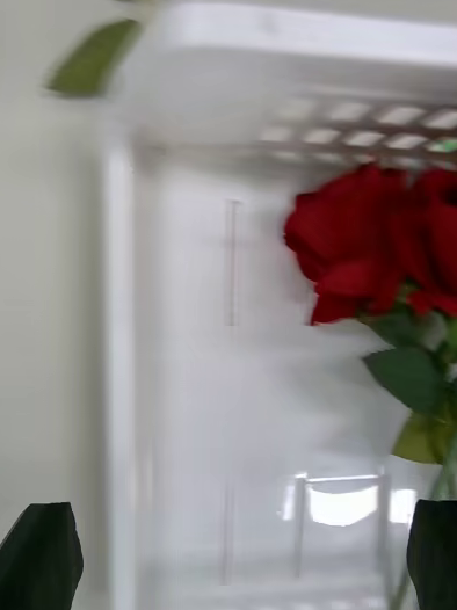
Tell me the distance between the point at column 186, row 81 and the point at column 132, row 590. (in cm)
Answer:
It comes to 27.0 centimeters.
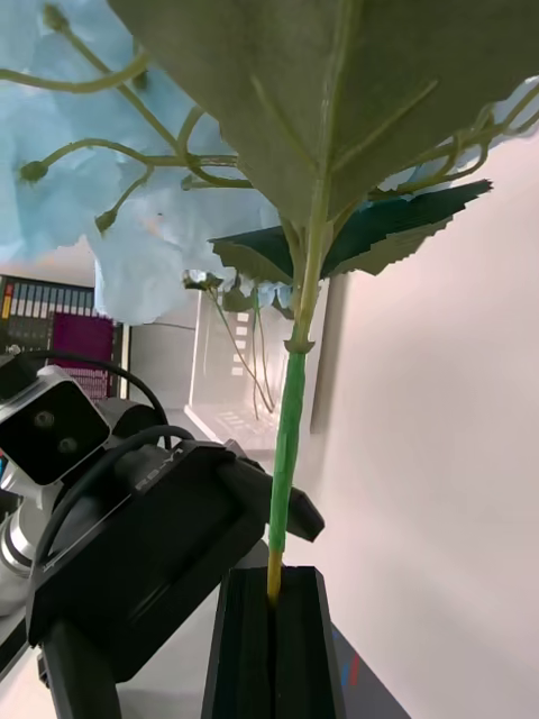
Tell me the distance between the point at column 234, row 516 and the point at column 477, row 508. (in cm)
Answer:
It comes to 25.0 centimeters.
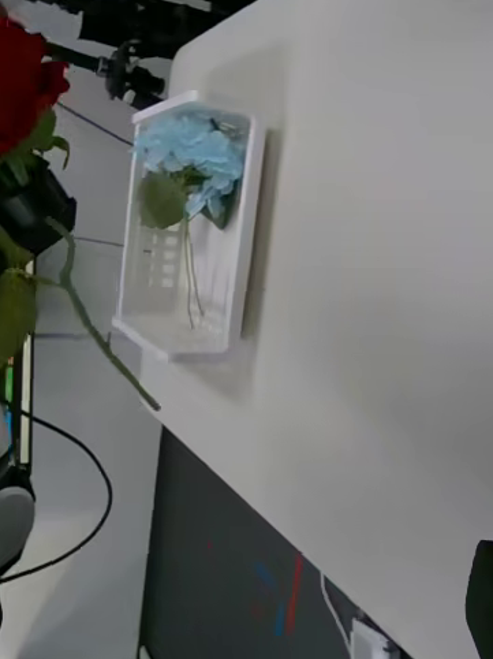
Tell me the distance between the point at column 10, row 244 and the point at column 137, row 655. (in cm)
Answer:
It comes to 338.3 centimeters.
